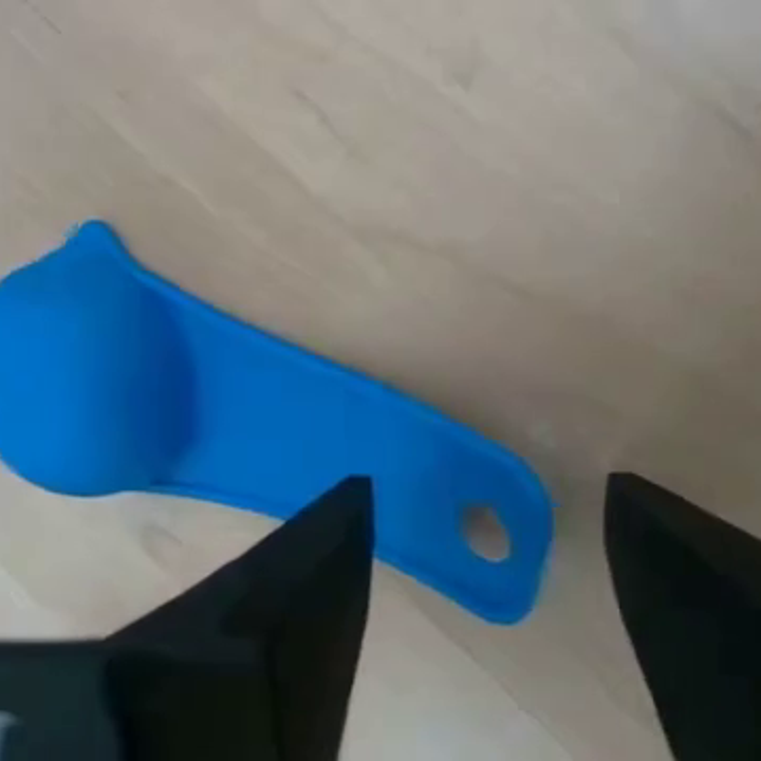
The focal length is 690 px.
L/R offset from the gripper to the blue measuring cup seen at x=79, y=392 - left 7.1 cm
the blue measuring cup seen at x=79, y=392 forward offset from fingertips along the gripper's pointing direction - 1.8 cm
